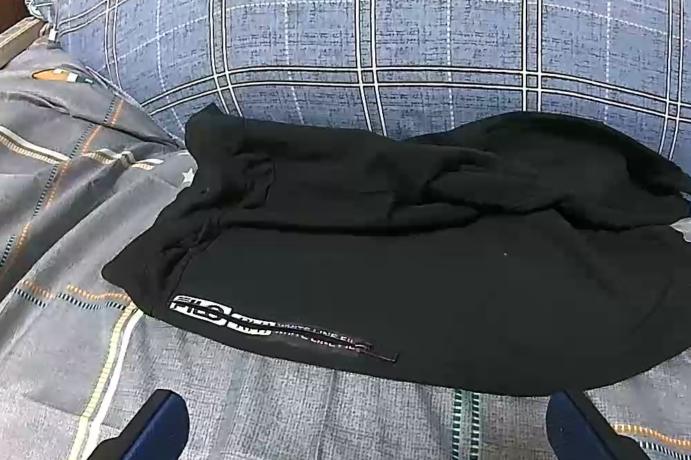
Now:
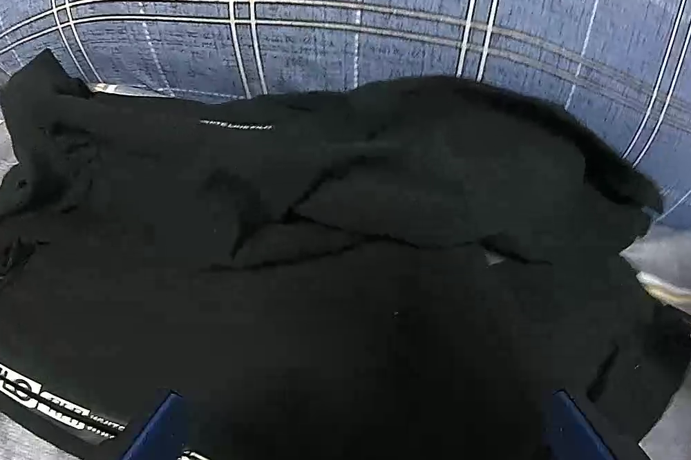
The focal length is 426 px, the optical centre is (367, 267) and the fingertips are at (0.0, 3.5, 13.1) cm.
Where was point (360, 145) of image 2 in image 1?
[465, 150]
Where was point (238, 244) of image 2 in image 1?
[392, 209]
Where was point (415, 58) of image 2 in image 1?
[492, 102]
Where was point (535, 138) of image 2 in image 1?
[587, 149]
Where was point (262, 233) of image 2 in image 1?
[405, 207]
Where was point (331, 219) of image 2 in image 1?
[454, 191]
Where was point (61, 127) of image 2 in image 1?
[246, 144]
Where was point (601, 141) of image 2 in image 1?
[640, 145]
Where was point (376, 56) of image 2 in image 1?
[465, 104]
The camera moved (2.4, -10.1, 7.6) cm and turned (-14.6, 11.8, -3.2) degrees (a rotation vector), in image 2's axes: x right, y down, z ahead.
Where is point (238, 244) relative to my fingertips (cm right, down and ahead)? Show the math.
Same point in image 1: (392, 209)
Lens distortion: small
Corrected for the turn = (392, 209) rotated by (14.6, -11.8, 3.2) degrees = (309, 90)
Parallax in y = 90 - 244 = -154 px
Pixels from centre = 90 - 267 = -177 px
Depth = (focal length * move down - pixels from centre * move ahead) / parallax = (426 * (-10.1) - (-177) * 7.6) / (-154) = (-4302.6 - (-1345.2)) / (-154) = -2957.4 / (-154) = 19.2 cm
Right of the camera ≈ -6.0 cm
Down from the camera ≈ -1.1 cm
Offset = (right, down, depth) - fingertips = (-6.0, -1.1, 19.2) - (0.0, 3.5, 13.1) = (-6.0, -4.6, 6.1) cm
Is that point where the fingertips would close? no
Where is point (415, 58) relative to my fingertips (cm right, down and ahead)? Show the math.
Same point in image 1: (492, 102)
Lens distortion: significant, but it mostly cancels in the depth
Corrected for the turn = (492, 102) rotated by (14.6, -11.8, 3.2) degrees = (424, -23)
Parallax in y = -23 - 58 = -81 px
Pixels from centre = -23 - 267 = -290 px
Depth = (focal length * move down - pixels from centre * move ahead) / parallax = (426 * (-10.1) - (-290) * 7.6) / (-81) = (-4302.6 - (-2204)) / (-81) = -2098.6 / (-81) = 25.9 cm
Right of the camera ≈ 3.2 cm
Down from the camera ≈ -14.0 cm
Offset = (right, down, depth) - fingertips = (3.2, -14.0, 25.9) - (0.0, 3.5, 13.1) = (3.2, -17.5, 12.8) cm
Is that point where the fingertips would close? no
